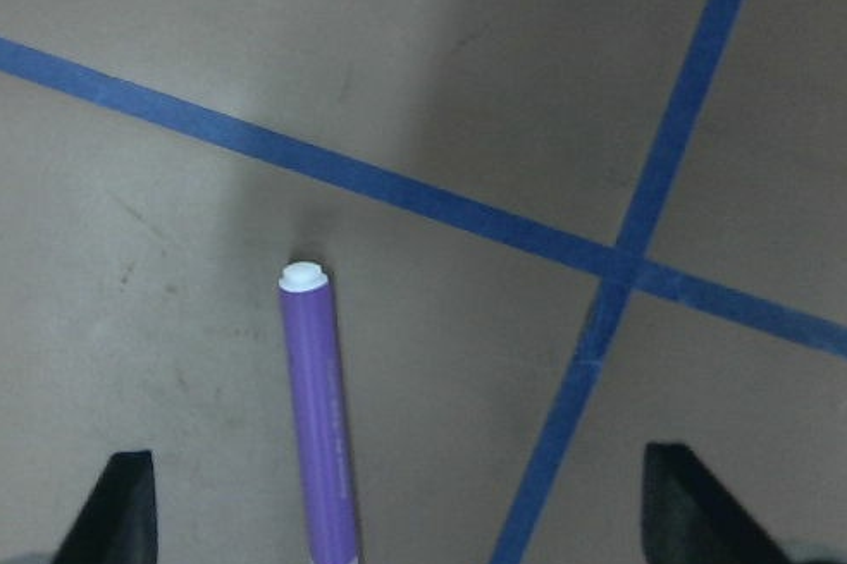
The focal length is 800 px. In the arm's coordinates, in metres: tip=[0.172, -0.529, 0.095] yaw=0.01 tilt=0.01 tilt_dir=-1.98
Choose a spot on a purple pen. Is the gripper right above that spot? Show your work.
Purple pen: at (305, 288)
Where the gripper would land: (374, 321)
Error right in the picture: about -0.021 m
Error up in the picture: about 0.014 m
Picture right, in the arm's axes = (cos(yaw), sin(yaw)) = (cos(0.01), sin(0.01)) = (1.000, 0.010)
Picture up, in the arm's axes = (-sin(yaw), cos(yaw)) = (-0.010, 1.000)
Move = error right * picture right + error up * picture up = -0.021 * (1.000, 0.010) + 0.014 * (-0.010, 1.000) = (-0.021, 0.014) m
Target = tip + move = (0.172, -0.529) + (-0.021, 0.014) = (0.151, -0.515) m
Length of the move = sqrt((-0.021)^2 + 0.014^2) = 0.025 m
Lined up (within 0.02 m)? 0.025 >= 0.02, so no
